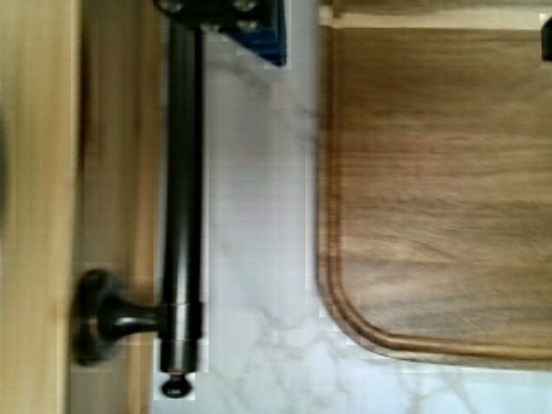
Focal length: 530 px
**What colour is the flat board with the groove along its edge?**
Brown

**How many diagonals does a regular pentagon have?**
A regular pentagon has five diagonals.

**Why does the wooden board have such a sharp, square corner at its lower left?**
The lower left corner of the board is actually rounded, not sharp and square.

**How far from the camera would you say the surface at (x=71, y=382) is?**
25.5 centimetres.

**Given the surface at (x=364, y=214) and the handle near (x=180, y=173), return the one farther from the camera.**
The surface at (x=364, y=214).

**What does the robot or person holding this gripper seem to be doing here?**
Possibly reaching for the bar handle

